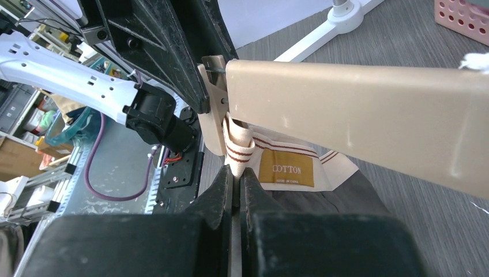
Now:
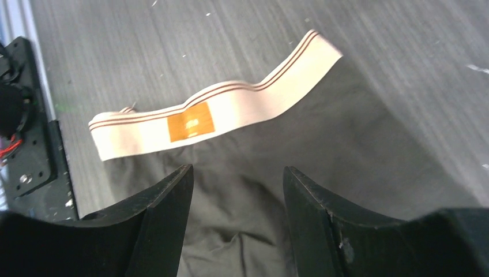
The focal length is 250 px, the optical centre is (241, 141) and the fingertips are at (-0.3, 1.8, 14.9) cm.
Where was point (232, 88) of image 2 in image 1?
[316, 156]
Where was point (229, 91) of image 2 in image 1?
[315, 157]
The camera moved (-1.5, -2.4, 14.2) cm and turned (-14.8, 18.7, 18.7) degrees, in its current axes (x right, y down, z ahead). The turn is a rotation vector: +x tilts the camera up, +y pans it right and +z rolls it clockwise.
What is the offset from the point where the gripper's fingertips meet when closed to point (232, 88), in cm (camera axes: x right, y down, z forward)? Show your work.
In image 1: (316, 156)
Lens distortion: small
With the camera's turn undone = (316, 156) rotated by (14.8, -18.7, -18.7) degrees = (224, 81)
Disparity in x = 224 - 232 = -8 px, too small to triangulate
Estimated depth ≈ 18.0 cm
Right of the camera = (x - centre x) * depth / focal length = (232 - 241) * 18.0 / 250 = -0.6 cm
Down from the camera = (y - centre y) * depth / focal length = (88 - 141) * 18.0 / 250 = -3.8 cm
From the fingertips = (right, down, depth) - fingertips = (-0.6, -3.8, 18.0) - (-0.3, 1.8, 14.9) = (-0.3, -5.6, 3.1) cm
Between the fingers? no
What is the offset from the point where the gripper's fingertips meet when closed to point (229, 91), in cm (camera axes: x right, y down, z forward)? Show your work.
In image 1: (315, 157)
Lens distortion: small
With the camera's turn undone = (315, 157) rotated by (14.8, -18.7, -18.7) degrees = (224, 82)
Disparity in y = 82 - 91 = -9 px, too small to triangulate
Estimated depth ≈ 18.0 cm
Right of the camera = (x - centre x) * depth / focal length = (229 - 241) * 18.0 / 250 = -0.9 cm
Down from the camera = (y - centre y) * depth / focal length = (91 - 141) * 18.0 / 250 = -3.6 cm
From the fingertips = (right, down, depth) - fingertips = (-0.9, -3.6, 18.0) - (-0.3, 1.8, 14.9) = (-0.6, -5.4, 3.1) cm
Between the fingers? no
